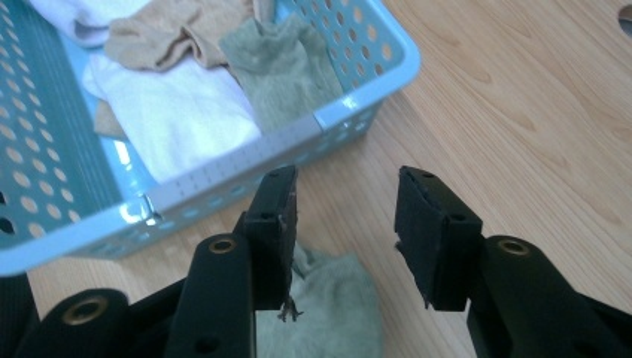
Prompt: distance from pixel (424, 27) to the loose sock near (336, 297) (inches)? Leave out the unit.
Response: 9

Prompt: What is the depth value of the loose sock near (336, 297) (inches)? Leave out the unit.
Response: 7

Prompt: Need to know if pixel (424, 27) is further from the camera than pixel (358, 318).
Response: Yes.

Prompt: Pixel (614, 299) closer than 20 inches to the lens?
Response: Yes.

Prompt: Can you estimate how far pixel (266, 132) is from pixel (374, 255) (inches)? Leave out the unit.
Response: 4

